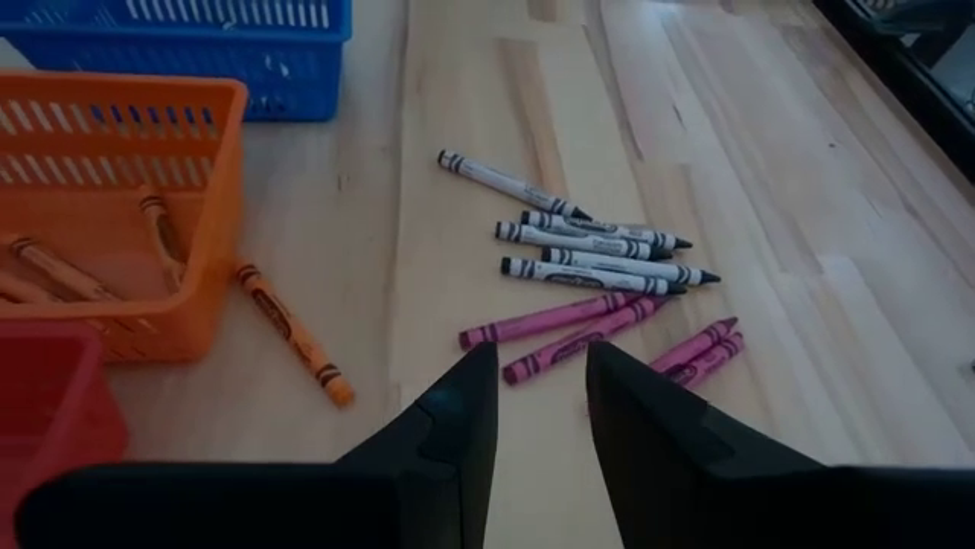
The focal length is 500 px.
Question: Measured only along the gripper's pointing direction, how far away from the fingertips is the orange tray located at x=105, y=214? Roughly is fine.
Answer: 0.12 m along the approach axis.

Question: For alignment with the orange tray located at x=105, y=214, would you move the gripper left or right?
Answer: Looks like left.

